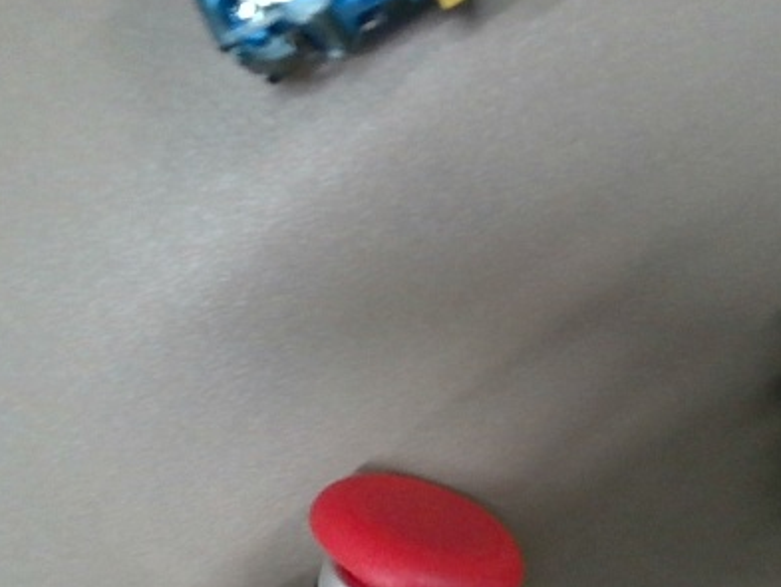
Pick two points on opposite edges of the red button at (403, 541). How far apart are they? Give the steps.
Real size ≈ 3.6 cm
Opposite edges: (317, 538), (518, 547)
Size in pixels = √((518 − 317)² + (547 − 538)²) = 201 px
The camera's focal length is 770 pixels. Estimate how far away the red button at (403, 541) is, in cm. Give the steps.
Distance from the camera = focal length × real size / size in pixels = 770 × 3.6 / 201 = 13.8 cm
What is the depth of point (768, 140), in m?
0.141
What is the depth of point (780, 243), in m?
0.143
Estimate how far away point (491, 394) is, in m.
0.149
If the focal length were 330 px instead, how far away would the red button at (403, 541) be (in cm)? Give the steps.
Distance from the camera = focal length × real size / size in pixels = 330 × 3.6 / 201 = 5.9 cm
